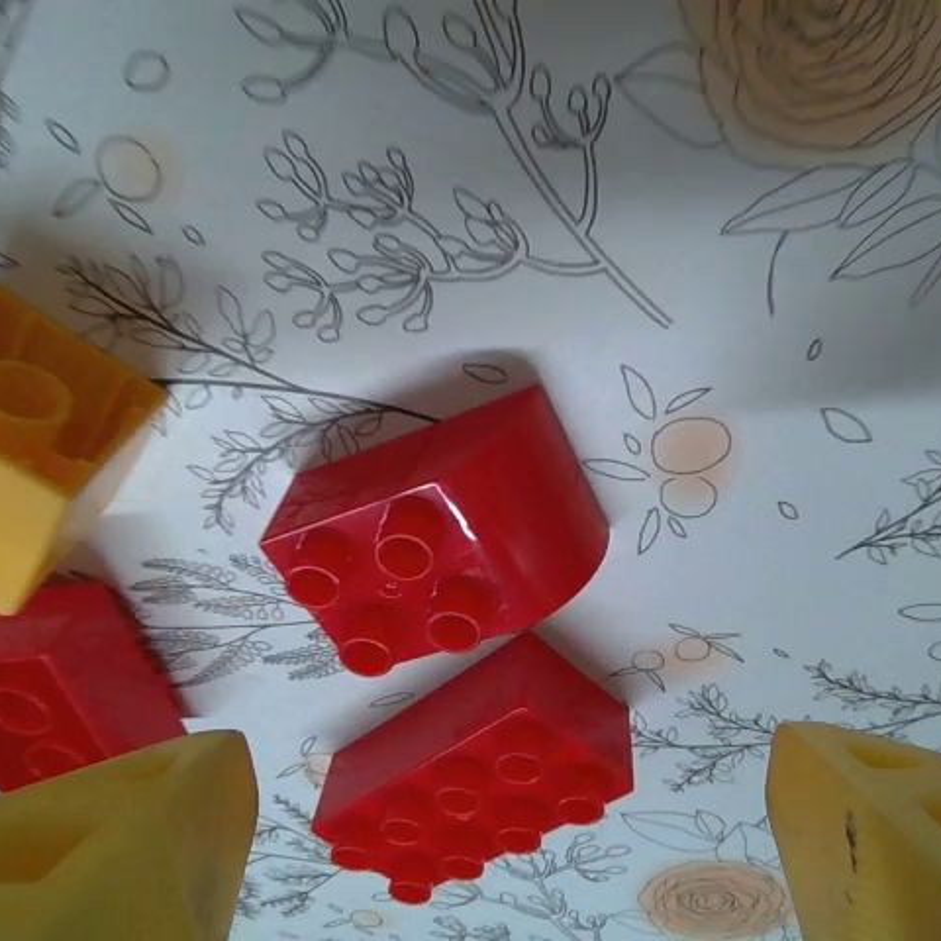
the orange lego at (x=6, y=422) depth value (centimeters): 10.2
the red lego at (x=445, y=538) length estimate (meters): 0.050
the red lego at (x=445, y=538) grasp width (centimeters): 3.5
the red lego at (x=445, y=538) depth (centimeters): 11.4
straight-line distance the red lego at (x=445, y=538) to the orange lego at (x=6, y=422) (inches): 2.4
